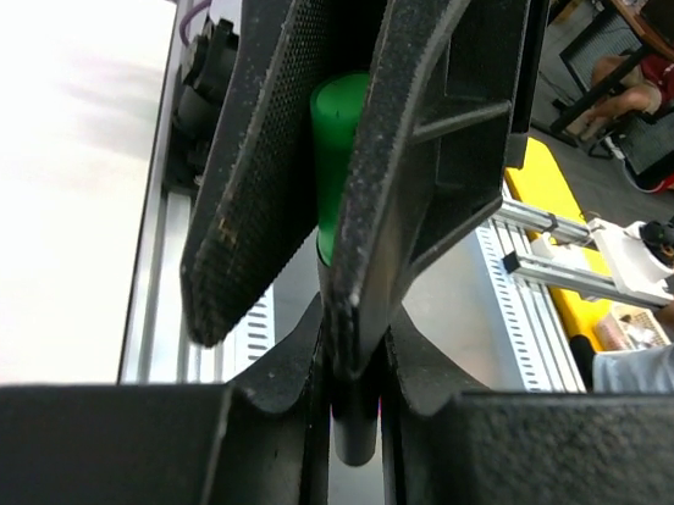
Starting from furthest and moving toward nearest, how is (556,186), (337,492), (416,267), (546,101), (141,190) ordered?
(546,101) → (556,186) → (141,190) → (337,492) → (416,267)

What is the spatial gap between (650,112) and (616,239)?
3278 mm

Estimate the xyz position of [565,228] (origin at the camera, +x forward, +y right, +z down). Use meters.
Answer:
(0.842, 0.414, -0.043)

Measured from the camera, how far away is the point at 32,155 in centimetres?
44.3

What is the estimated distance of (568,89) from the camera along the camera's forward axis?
4.102 m

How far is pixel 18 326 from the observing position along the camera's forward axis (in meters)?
0.366

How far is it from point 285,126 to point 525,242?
2.589 ft

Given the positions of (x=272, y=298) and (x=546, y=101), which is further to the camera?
(x=546, y=101)

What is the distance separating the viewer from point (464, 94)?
10.9 cm

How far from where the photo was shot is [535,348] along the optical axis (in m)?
0.655

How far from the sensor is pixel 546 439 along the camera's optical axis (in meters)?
0.032

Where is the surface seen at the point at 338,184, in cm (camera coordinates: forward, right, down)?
(8.5, 0.0, -1.2)

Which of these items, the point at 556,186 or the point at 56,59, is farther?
the point at 556,186

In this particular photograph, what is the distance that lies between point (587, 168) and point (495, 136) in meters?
3.931

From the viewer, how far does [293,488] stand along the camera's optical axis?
62 mm

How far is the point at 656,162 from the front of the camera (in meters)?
3.930

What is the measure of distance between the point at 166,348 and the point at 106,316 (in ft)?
0.178

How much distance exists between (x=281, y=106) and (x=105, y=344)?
372 millimetres

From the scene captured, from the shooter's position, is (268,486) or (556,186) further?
(556,186)

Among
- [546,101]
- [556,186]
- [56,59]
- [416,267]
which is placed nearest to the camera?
[416,267]

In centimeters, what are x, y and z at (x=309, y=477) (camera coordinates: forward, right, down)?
(6.8, -0.4, 3.2)

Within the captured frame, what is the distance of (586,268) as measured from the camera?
833mm
